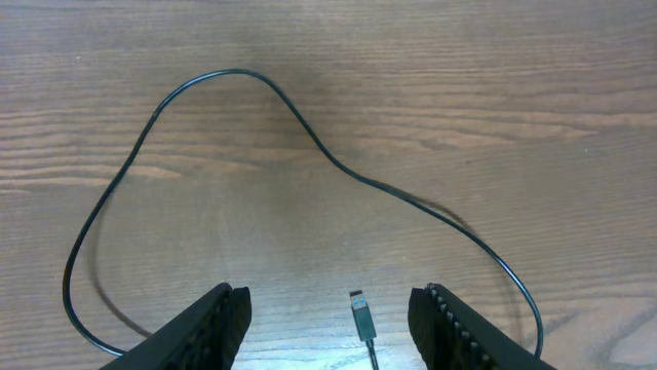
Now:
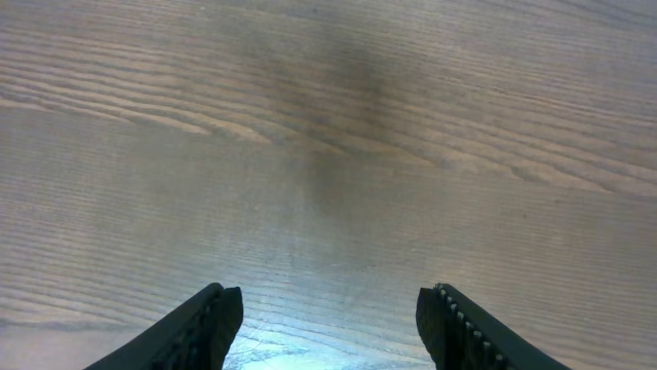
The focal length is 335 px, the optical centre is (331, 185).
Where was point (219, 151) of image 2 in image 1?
[129, 198]
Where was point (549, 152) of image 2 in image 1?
[450, 118]
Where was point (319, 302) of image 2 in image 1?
[266, 319]
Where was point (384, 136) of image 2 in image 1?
[292, 141]
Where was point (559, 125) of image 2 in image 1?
[454, 92]
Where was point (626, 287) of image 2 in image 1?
[545, 224]
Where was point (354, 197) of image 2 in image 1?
[277, 208]
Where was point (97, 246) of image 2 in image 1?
[15, 330]
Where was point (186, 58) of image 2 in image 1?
[72, 112]
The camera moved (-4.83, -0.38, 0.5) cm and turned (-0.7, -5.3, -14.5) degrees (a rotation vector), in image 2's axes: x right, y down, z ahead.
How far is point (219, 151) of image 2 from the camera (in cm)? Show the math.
Same point in image 1: (129, 198)
Lens distortion: small
Corrected for the turn = (129, 198) rotated by (0.7, 5.3, 14.5) degrees = (172, 149)
Parallax in x = 172 − 219 = -47 px
Pixels from centre = 172 − 331 = -159 px
Depth = (focal length × move right − pixels from centre × move ahead) ÷ parallax = (335 × (-4.83) − (-159) × 0.5) ÷ (-47) = (-1618.05 − (-79.5)) ÷ (-47) = -1538.55 ÷ (-47) = 32.7 cm
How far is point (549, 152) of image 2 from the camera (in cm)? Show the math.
Same point in image 1: (450, 118)
Lens distortion: small
Corrected for the turn = (450, 118) rotated by (0.7, 5.3, 14.5) degrees = (500, 148)
Parallax in x = 500 − 549 = -49 px
Pixels from centre = 500 − 331 = 169 px
Depth = (focal length × move right − pixels from centre × move ahead) ÷ parallax = (335 × (-4.83) − 169 × 0.5) ÷ (-49) = (-1618.05 − 84.5) ÷ (-49) = -1702.55 ÷ (-49) = 34.7 cm
